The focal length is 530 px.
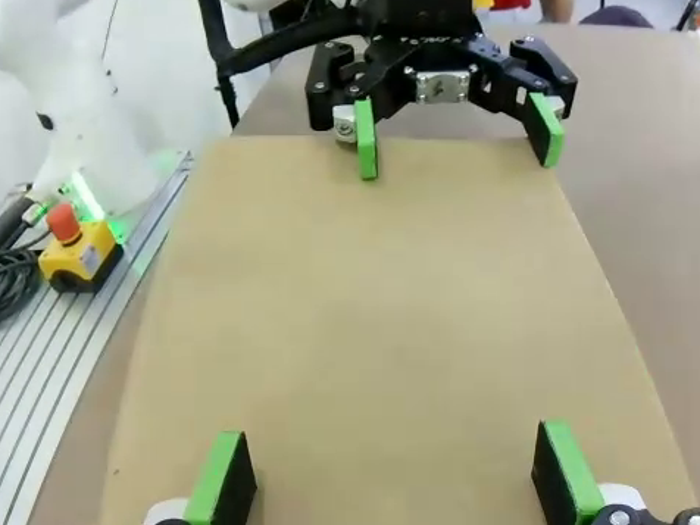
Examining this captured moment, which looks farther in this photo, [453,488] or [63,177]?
[63,177]

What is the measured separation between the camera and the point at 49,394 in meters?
0.490

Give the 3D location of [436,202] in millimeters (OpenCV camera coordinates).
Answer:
(36, -26, 224)

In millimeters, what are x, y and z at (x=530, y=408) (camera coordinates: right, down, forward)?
(53, 43, 146)

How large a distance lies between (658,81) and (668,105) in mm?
61

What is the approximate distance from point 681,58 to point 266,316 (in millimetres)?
638

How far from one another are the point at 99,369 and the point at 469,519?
0.912 ft

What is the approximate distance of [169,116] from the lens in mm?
1045

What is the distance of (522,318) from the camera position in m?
0.172

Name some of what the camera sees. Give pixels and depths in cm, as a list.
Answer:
- emergency stop button [66, 224]: 57.6 cm

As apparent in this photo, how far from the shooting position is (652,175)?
1.216ft

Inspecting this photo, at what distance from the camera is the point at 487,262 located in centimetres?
19.4

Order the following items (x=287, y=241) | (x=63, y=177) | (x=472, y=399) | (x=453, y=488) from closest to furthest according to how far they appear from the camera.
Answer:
(x=453, y=488), (x=472, y=399), (x=287, y=241), (x=63, y=177)

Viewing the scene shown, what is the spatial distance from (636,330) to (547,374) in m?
0.150

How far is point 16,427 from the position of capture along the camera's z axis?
464 millimetres

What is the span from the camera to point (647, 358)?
9.92 inches

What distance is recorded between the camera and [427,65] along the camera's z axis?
29.5 cm

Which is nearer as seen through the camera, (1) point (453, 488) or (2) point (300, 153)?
(1) point (453, 488)
